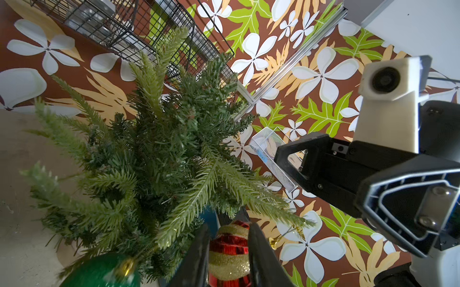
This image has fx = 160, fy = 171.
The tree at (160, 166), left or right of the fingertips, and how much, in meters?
0.065 meters left.

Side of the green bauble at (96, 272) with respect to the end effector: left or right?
Left.

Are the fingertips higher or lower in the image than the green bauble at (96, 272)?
Higher.

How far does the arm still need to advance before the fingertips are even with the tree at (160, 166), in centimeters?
6.5 centimeters.

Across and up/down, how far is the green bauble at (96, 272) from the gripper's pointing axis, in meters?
0.107 meters left, 0.059 meters down.

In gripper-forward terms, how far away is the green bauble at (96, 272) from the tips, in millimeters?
9 millimeters.

